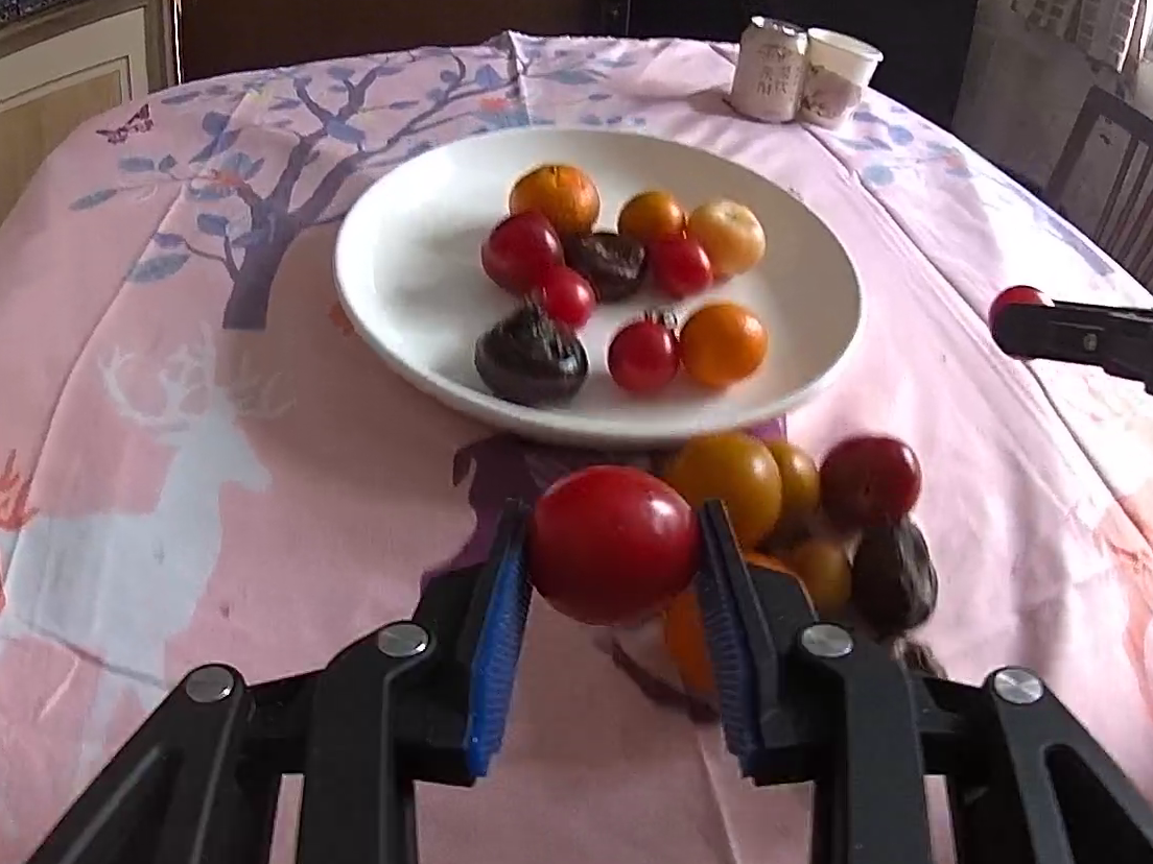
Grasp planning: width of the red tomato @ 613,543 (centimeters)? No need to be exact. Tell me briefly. The estimated width of the red tomato @ 613,543 is 3 centimeters.
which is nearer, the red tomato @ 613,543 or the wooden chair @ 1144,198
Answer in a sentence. The red tomato @ 613,543 and the wooden chair @ 1144,198 differ in depth, and the closer of them is the red tomato.
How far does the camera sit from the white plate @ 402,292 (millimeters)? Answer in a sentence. In this image, the depth of the white plate @ 402,292 is roughly 293 millimeters.
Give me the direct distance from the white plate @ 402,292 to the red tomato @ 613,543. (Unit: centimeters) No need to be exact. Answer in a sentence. The white plate @ 402,292 and the red tomato @ 613,543 sit about 22 centimeters from each other.
